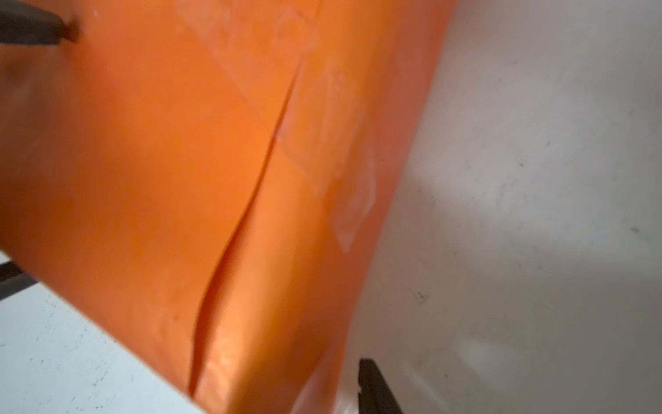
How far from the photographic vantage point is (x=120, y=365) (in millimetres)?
156

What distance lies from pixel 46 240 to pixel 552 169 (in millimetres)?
156

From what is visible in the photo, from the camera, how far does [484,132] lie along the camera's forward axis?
0.376 ft

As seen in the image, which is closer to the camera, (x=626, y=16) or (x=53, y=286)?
(x=53, y=286)

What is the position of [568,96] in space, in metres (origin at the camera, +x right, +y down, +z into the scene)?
(0.083, -0.036, 0.108)

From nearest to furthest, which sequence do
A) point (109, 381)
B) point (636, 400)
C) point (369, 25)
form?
point (369, 25) < point (636, 400) < point (109, 381)

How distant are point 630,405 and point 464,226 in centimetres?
6.7

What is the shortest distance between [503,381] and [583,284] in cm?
4.0

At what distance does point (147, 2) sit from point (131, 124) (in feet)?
0.101

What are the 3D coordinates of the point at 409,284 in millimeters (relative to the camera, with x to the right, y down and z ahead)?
(30, 28, 116)

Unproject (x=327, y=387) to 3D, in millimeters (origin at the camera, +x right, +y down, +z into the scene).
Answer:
(-1, 54, 94)

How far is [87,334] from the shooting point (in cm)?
16.7

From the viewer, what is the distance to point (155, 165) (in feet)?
0.218

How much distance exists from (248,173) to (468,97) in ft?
0.323

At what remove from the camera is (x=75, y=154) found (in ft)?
0.248

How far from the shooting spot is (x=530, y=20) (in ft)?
0.378

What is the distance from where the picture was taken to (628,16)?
4.17 inches

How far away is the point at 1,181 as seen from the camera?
0.082 meters

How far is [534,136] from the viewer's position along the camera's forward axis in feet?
0.359

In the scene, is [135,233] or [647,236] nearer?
[135,233]

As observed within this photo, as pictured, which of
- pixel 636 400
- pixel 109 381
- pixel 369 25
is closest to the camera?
pixel 369 25

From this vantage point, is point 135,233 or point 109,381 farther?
point 109,381
